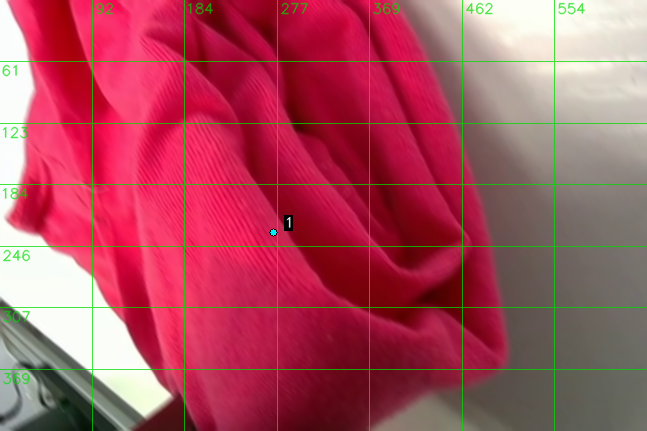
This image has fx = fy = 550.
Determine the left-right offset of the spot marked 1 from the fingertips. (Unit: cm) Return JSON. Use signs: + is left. {"left_cm": -0.5}
